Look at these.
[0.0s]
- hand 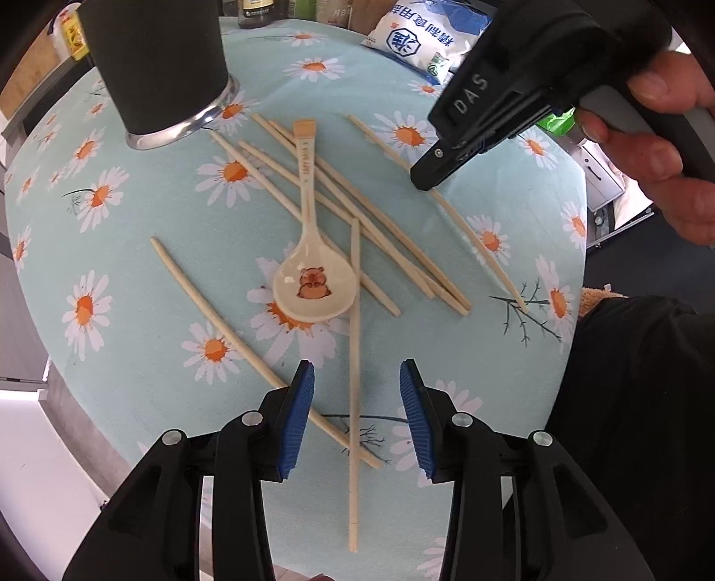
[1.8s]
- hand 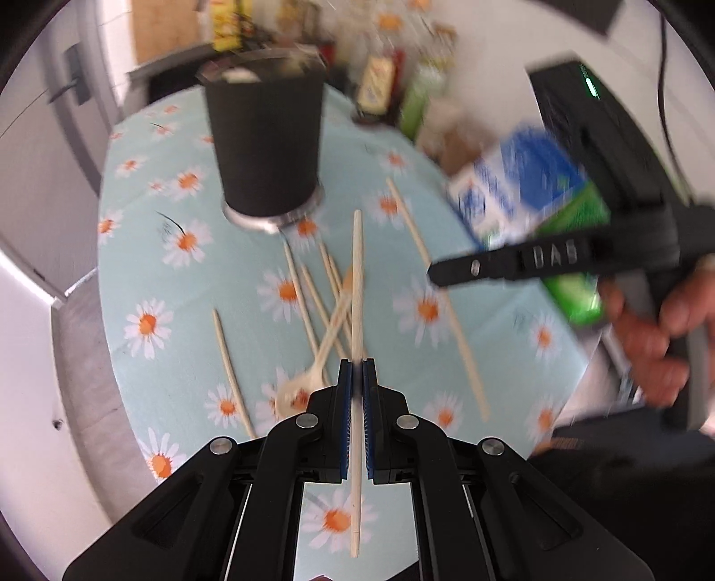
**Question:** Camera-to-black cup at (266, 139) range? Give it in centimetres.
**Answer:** Somewhere near 18 cm.

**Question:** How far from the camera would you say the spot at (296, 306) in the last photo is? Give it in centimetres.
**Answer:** Its depth is about 25 cm.

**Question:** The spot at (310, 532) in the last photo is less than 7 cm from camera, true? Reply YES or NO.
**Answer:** NO

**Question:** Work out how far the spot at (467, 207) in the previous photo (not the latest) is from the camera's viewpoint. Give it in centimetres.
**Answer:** Looks like 18 cm.

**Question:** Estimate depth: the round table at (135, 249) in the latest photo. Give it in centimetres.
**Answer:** Somewhere near 24 cm.

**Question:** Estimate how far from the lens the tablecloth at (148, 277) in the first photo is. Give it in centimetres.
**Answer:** Approximately 14 cm.

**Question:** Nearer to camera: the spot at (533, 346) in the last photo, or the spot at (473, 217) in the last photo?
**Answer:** Going with the spot at (533, 346) in the last photo.

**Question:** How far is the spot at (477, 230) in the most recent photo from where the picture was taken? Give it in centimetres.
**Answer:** About 32 cm.

